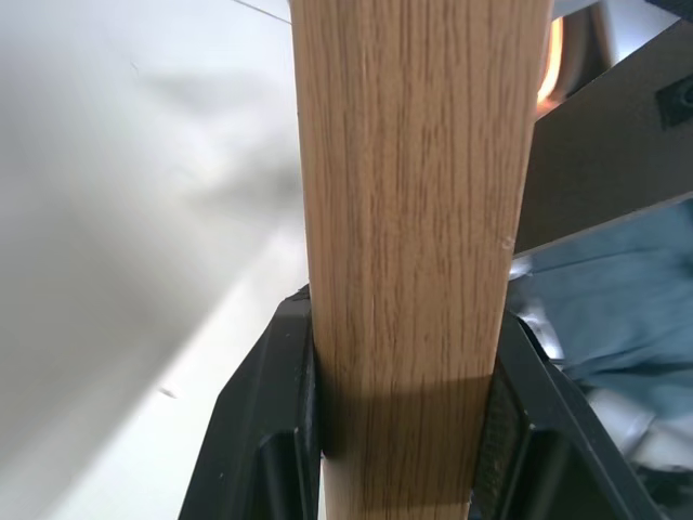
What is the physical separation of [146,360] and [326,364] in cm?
15.4

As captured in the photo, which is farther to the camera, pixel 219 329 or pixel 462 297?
pixel 219 329

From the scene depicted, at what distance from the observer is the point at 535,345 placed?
0.235 feet

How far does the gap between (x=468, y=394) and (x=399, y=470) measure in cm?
1.9

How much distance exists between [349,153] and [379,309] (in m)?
0.022

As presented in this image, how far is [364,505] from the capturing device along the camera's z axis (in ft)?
0.252

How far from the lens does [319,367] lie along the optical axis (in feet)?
0.228

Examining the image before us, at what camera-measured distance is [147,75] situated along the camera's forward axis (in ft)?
0.868

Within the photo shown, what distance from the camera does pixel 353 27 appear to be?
0.052 meters

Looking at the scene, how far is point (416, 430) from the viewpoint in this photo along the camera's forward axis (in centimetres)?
6.9

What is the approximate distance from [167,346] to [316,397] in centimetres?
15.6

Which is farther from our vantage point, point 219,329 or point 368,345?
point 219,329

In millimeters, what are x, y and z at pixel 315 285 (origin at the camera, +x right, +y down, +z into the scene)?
(-5, 4, 66)

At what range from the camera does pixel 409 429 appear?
0.226 feet

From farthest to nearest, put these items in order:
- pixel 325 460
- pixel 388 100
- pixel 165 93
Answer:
pixel 165 93, pixel 325 460, pixel 388 100

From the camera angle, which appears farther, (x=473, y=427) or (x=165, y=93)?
(x=165, y=93)

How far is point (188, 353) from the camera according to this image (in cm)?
21.1

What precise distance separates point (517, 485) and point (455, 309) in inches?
1.03

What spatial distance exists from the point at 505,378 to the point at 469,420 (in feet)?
0.036

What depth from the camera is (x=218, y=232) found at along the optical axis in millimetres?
262

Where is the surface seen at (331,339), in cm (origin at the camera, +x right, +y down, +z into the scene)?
(-0.2, 1.2, 6.5)

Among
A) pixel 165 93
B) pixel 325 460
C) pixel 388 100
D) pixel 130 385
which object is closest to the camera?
pixel 388 100

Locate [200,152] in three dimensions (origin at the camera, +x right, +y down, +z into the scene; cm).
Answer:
(-9.4, -7.1, 27.6)
